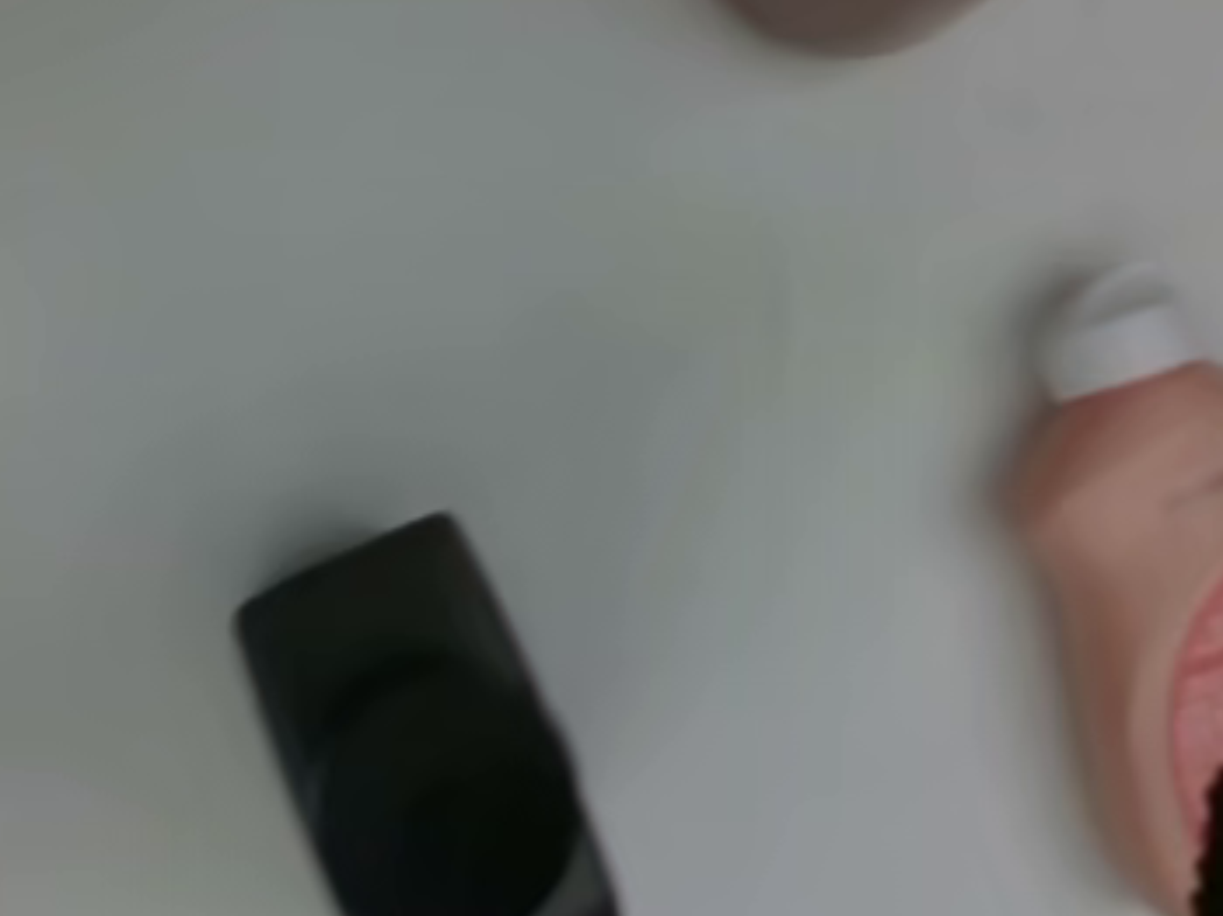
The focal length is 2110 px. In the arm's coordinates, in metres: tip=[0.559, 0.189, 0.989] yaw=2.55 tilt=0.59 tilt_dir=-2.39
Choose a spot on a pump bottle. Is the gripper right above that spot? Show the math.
Pump bottle: at (428, 791)
Where the gripper would land: (396, 777)
Error right in the image ≈ 0.003 m
Error up in the image ≈ -0.001 m
Image right, in the arm's axes = (cos(yaw), sin(yaw)) = (cos(2.55), sin(2.55)) = (-0.830, 0.558)
Image up, in the arm's axes = (-sin(yaw), cos(yaw)) = (-0.558, -0.830)
Move = error right × image right + error up × image up = 0.003 × (-0.830, 0.558) + (-0.001) × (-0.558, -0.830) = (-0.002, 0.003) m
Goal = tip + move = (0.559, 0.189) + (-0.002, 0.003) = (0.557, 0.192) m
Length of the move = √((-0.002)² + 0.003²) = 0.004 m
Lined up (within 0.02 m)? 0.004 < 0.02, so yes
